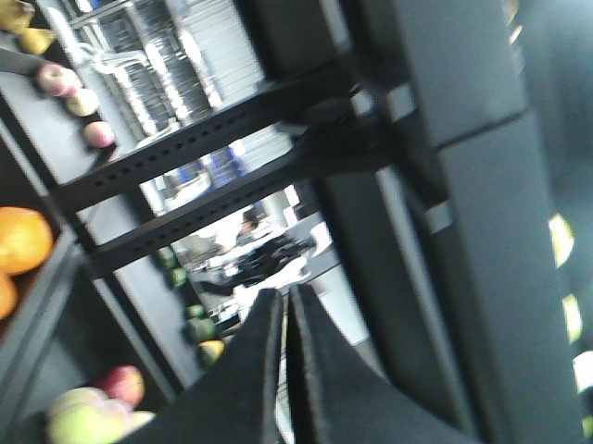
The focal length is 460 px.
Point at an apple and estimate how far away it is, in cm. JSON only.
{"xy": [97, 133], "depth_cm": 140.4}
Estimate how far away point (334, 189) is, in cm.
85.2
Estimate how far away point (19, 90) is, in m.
1.085
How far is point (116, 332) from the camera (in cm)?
81.9
